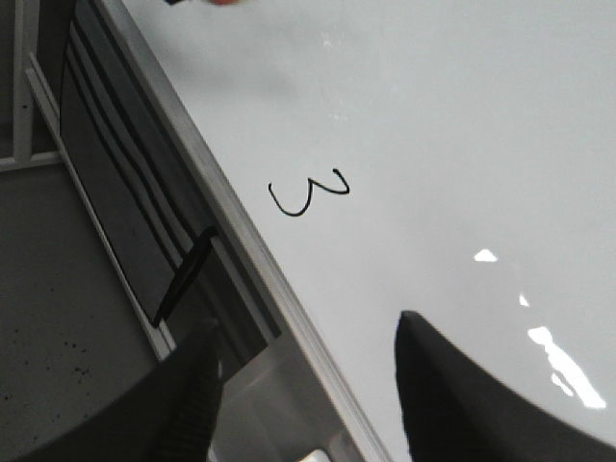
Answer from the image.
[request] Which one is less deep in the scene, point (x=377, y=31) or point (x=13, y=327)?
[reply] point (x=377, y=31)
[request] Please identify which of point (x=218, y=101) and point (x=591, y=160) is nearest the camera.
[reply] point (x=591, y=160)
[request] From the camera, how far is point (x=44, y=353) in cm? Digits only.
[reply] 101.7
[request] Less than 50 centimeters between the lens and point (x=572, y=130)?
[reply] Yep.
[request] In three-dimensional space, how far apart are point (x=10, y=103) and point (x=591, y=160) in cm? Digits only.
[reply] 109.5
